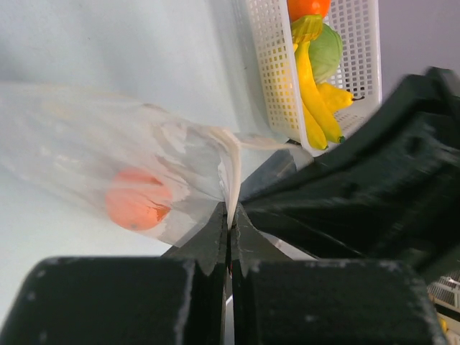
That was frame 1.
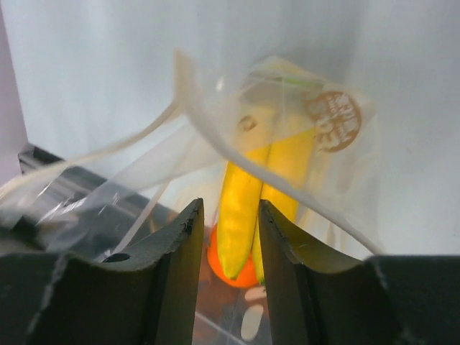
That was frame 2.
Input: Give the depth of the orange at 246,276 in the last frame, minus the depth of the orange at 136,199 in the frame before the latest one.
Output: -5.7cm
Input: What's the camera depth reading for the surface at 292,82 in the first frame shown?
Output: ~39.5cm
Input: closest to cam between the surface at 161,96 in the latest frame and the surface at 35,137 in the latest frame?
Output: the surface at 161,96 in the latest frame
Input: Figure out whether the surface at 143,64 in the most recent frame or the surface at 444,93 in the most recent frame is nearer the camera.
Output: the surface at 444,93 in the most recent frame
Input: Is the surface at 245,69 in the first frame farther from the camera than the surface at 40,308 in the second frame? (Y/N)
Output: Y
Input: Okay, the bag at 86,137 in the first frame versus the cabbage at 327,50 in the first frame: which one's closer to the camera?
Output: the bag
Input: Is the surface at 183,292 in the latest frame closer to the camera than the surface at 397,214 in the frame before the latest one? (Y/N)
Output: Y
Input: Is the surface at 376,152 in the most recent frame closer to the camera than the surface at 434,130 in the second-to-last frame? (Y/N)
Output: N
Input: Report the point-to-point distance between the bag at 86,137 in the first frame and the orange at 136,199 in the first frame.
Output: ~9.1cm
